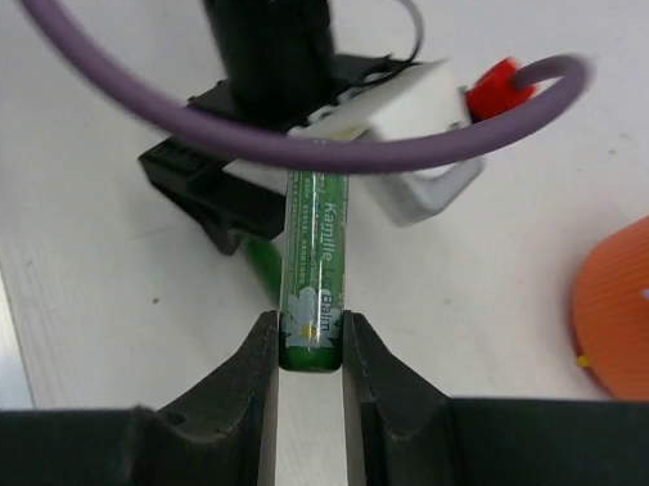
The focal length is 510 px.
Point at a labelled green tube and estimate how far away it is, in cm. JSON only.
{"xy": [311, 319], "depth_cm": 13.7}
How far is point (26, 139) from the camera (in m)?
0.33
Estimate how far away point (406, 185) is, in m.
0.20
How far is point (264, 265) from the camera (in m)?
0.32
